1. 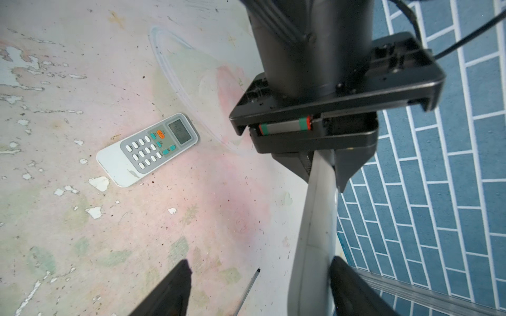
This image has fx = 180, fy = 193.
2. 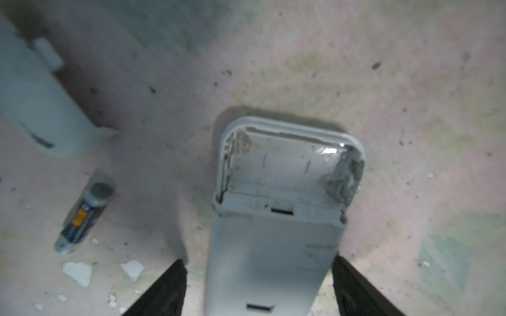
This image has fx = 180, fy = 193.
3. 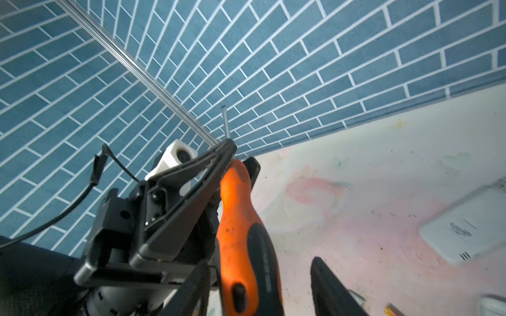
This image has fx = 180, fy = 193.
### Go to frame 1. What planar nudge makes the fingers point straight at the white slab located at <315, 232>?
right by 3.1 cm and up by 1.7 cm

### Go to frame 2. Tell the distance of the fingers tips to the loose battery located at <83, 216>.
about 8.3 cm

